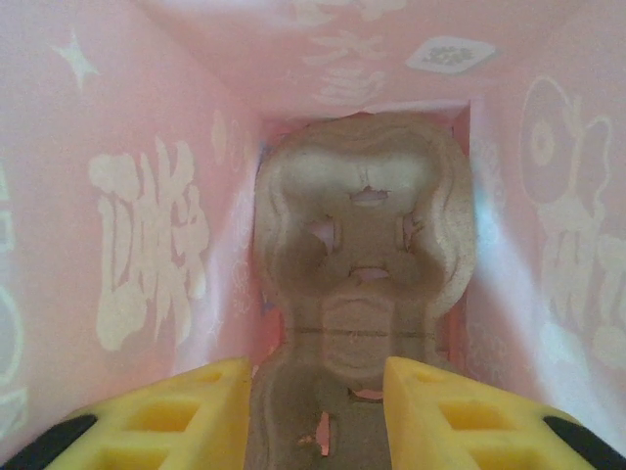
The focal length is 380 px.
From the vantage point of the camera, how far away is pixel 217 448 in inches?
2.59

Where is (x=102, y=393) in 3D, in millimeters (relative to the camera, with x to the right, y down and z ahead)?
(-41, 30, 72)

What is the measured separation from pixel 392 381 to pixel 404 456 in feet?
0.048

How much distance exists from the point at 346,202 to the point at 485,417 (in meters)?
0.108

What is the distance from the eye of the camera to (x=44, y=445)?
56 millimetres

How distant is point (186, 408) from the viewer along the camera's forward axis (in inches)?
2.76

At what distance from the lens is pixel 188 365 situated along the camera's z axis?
0.106 m

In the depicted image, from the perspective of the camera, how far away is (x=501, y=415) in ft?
0.219

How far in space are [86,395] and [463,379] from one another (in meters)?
0.071

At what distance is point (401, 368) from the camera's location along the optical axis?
0.082 meters

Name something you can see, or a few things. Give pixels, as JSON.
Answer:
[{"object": "pulp cup tray", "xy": [363, 255]}]

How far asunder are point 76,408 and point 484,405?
0.073m

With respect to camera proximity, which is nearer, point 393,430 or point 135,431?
point 135,431

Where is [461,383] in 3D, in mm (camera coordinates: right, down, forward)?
(29, 30, 75)

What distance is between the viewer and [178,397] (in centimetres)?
7.1

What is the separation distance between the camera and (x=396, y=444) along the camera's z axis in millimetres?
82

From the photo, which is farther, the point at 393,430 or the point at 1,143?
the point at 393,430
